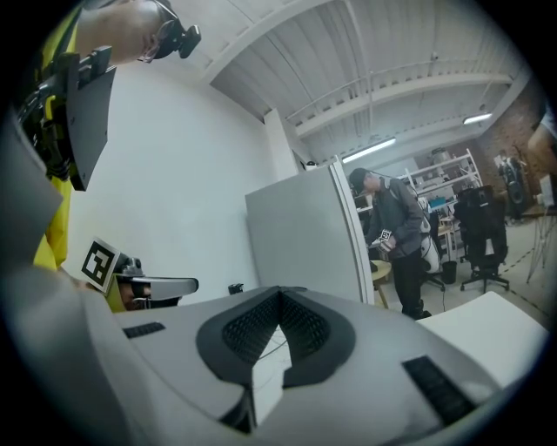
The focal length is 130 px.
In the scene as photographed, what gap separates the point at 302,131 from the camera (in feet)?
6.49

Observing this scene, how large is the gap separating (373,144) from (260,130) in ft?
7.88

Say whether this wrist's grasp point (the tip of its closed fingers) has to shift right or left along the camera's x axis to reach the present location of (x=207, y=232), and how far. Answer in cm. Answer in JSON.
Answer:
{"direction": "left", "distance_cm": 36.0}

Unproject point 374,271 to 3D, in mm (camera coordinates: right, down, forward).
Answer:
(886, 467, 1017)

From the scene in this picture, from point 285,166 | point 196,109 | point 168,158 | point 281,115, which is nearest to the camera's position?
point 168,158

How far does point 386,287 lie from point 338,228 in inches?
85.31

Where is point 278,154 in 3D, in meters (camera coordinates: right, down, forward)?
(-0.001, -0.794, 1.475)

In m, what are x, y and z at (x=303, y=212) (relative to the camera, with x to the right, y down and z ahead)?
(0.116, -0.038, 0.620)

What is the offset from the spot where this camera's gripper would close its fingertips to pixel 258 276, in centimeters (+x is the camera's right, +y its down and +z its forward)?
(-13.1, 31.3, 71.3)

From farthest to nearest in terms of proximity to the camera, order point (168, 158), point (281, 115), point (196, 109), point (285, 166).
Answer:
1. point (281, 115)
2. point (285, 166)
3. point (196, 109)
4. point (168, 158)

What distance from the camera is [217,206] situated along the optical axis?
2.344 feet

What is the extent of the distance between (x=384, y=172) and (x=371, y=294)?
4.22 metres

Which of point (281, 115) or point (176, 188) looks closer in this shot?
point (176, 188)

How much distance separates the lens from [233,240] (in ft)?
2.45

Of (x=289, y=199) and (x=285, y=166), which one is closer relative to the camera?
(x=289, y=199)

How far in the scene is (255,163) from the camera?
1.17 meters

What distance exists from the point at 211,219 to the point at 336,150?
340.0 cm

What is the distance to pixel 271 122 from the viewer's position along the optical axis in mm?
1567

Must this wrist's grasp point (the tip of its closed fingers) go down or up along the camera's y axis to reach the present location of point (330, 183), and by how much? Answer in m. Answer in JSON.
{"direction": "up", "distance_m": 0.228}

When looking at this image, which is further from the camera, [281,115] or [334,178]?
[281,115]

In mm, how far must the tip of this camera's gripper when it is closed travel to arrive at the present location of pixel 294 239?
528

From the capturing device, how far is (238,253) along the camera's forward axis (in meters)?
0.75

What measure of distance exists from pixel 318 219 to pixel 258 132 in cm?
140.4

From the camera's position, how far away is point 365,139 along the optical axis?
2.56m

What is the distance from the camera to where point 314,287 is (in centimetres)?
56.9

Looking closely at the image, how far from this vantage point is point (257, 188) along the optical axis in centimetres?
107.9

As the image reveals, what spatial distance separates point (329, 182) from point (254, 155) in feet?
2.95
